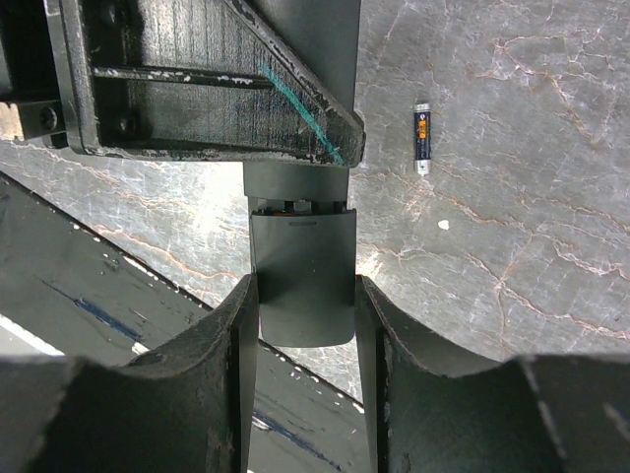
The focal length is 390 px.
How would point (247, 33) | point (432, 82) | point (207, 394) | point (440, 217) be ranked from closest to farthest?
point (207, 394)
point (247, 33)
point (432, 82)
point (440, 217)

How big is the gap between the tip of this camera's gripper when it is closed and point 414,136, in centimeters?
13.9

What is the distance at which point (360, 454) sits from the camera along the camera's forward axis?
1.022ft

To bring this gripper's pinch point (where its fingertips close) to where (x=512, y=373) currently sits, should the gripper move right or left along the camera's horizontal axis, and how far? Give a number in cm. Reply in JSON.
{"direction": "right", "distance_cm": 2.2}

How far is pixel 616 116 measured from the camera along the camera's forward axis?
22.1 centimetres

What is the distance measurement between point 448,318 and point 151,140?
22.8 cm

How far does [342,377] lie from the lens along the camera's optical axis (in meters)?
0.30

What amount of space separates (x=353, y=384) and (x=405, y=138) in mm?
187

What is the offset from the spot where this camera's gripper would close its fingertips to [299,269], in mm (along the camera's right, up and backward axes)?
(-3, 6, 9)

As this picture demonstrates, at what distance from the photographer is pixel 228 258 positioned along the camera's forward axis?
28.5cm

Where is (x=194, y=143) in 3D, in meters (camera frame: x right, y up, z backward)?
(-0.037, 0.030, -0.121)

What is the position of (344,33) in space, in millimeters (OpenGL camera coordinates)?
(9, 61, -116)

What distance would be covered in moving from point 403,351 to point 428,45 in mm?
208

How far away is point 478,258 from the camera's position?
0.840ft

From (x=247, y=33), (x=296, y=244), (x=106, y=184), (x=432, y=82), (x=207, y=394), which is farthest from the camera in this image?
(x=106, y=184)

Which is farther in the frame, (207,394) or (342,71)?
(342,71)

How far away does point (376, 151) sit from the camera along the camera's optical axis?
0.813 feet

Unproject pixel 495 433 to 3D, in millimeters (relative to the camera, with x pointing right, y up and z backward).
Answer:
(20, -22, -42)

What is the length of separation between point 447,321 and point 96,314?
0.28 m

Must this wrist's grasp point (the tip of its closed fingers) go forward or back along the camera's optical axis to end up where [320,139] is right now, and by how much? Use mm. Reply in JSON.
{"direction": "back", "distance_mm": 29}

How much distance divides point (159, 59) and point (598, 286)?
0.925ft

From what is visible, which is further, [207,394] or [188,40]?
[188,40]

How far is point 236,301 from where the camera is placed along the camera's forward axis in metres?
0.12

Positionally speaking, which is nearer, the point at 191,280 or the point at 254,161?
the point at 254,161

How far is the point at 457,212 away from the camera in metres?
0.25

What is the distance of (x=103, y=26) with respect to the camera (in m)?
0.10

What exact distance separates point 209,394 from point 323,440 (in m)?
0.29
